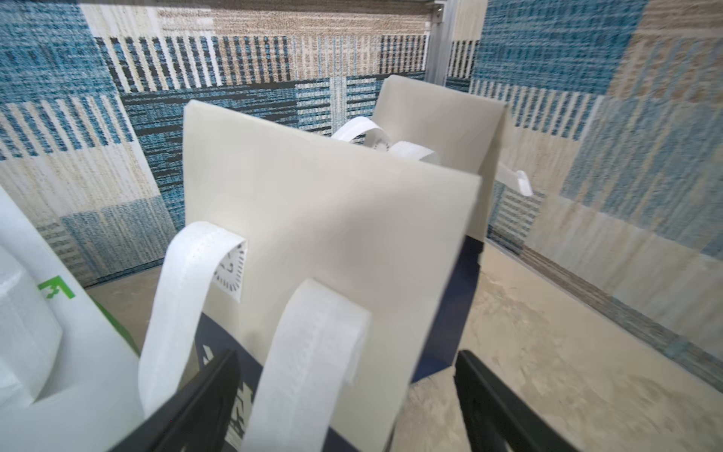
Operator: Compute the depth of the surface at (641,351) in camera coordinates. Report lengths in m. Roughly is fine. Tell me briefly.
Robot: About 0.31 meters from the camera.
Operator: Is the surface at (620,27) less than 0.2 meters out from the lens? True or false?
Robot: false
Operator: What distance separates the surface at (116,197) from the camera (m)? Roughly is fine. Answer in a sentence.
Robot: Its depth is about 0.39 meters.
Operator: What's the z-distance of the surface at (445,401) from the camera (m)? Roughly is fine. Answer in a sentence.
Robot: Its depth is about 0.27 meters.
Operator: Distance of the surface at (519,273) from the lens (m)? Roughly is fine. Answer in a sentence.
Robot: The camera is 0.41 meters from the surface at (519,273).
